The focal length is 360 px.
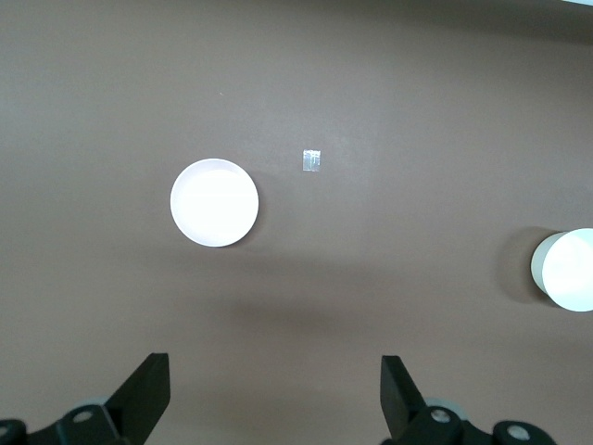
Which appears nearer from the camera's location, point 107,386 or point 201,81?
point 201,81

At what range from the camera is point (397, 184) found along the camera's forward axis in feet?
1.726

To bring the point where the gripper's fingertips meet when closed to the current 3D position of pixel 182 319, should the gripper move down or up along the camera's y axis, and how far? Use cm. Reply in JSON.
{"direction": "down", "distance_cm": 8.0}

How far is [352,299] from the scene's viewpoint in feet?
1.789

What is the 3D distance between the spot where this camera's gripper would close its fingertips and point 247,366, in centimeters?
42.8

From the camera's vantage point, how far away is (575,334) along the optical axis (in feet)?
1.819

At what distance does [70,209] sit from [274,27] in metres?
0.397

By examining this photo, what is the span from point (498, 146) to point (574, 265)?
0.682ft

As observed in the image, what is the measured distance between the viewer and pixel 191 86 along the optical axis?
1.668ft

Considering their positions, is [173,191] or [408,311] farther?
[408,311]

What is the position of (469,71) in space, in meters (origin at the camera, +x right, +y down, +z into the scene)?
(0.242, -0.220, 0.507)

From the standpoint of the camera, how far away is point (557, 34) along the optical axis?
0.502 m

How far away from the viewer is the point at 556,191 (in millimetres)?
527

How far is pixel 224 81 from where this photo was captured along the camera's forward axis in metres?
0.508

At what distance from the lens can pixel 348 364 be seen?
0.556m

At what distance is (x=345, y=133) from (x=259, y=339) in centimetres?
33.5

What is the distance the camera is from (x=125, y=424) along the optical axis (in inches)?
4.47

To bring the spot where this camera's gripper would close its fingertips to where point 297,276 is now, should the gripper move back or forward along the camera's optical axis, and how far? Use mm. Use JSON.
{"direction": "forward", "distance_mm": 377}

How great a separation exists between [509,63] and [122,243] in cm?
61.9

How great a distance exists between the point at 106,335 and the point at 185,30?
18.38 inches

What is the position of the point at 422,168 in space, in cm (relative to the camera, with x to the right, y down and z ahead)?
(18.0, -8.5, 52.3)

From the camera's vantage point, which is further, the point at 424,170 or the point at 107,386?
the point at 107,386

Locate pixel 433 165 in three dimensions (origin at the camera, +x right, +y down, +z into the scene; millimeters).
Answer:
(195, -89, 523)

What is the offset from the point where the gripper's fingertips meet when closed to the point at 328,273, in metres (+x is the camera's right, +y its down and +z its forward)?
(0.054, 0.009, 0.376)

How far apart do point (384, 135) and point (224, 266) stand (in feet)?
0.998
